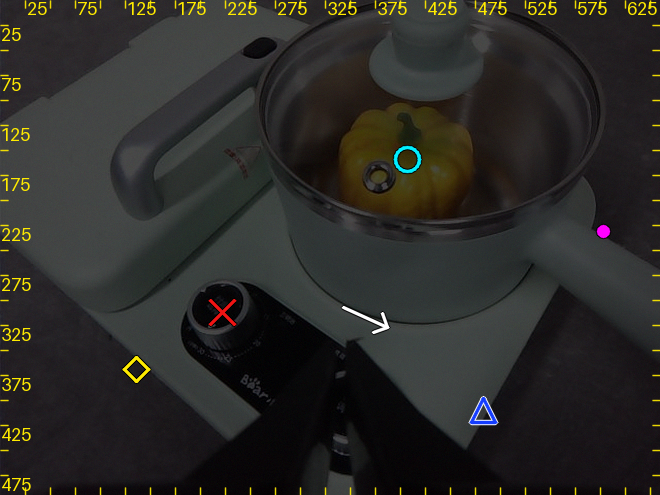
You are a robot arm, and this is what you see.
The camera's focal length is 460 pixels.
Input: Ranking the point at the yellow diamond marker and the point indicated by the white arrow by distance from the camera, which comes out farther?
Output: point at the yellow diamond marker
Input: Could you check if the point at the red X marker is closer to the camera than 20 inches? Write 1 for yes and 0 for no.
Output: 1
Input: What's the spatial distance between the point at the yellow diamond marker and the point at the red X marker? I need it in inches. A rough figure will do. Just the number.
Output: 4
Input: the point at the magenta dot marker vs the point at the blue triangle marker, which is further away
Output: point at the magenta dot marker
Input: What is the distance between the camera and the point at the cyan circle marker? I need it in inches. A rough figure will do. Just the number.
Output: 10
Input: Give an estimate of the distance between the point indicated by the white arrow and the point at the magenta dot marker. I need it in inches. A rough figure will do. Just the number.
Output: 8
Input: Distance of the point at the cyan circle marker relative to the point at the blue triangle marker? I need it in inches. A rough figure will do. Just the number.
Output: 5
